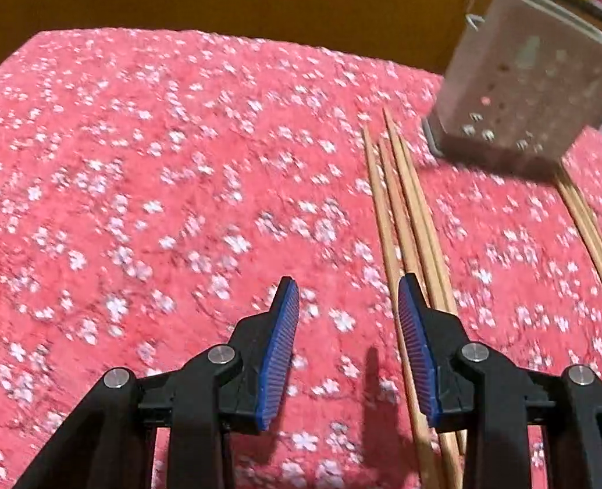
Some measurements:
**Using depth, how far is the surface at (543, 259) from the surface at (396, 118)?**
The surface at (396, 118) lies at a distance from the surface at (543, 259) of about 0.169m.

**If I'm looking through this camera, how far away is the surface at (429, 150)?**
Seen from the camera, the surface at (429, 150) lies at a depth of 0.269m.

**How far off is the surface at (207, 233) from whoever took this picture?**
The range from the camera to the surface at (207, 233) is 0.194m.

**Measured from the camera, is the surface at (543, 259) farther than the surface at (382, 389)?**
yes

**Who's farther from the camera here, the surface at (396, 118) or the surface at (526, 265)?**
Looking at the surface at (396, 118) and the surface at (526, 265), the one further back is the surface at (396, 118).

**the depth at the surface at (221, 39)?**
Looking through the camera, the surface at (221, 39) is about 0.328m away.

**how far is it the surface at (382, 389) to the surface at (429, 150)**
As the crow flies, the surface at (382, 389) to the surface at (429, 150) is 0.195m.

